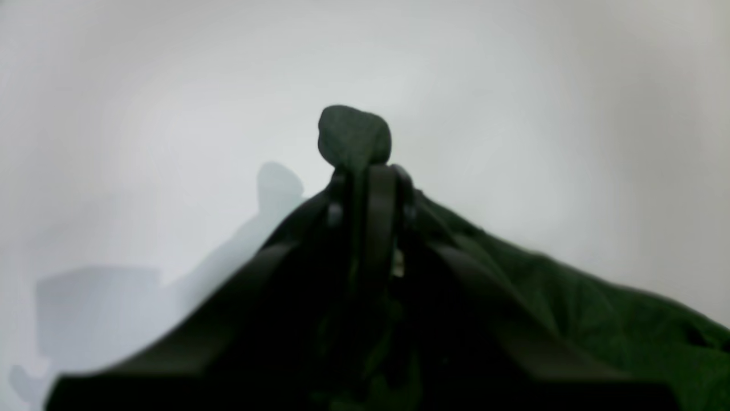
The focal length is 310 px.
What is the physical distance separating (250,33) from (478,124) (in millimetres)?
141

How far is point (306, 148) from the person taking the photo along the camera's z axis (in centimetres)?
16.4

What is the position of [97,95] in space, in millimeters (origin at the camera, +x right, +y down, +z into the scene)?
(-125, -52, 140)

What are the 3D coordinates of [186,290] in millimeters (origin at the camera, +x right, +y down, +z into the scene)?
(-84, 37, 141)

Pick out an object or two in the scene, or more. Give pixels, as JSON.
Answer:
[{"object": "green T-shirt", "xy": [598, 320]}]

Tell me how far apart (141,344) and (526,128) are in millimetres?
243

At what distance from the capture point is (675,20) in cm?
26.9

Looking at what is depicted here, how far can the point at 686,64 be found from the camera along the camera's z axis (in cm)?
26.5

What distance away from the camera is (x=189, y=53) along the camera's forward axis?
153 millimetres

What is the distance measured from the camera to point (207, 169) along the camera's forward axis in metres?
0.149

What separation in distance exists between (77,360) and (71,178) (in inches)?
3.04

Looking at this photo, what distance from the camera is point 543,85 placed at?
0.215 m

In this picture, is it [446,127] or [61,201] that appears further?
[446,127]

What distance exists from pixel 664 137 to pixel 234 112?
31.7 centimetres

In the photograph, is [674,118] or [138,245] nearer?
[138,245]

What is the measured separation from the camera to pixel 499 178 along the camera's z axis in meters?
0.195

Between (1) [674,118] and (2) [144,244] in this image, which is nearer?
(2) [144,244]

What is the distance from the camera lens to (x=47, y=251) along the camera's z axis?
128 mm
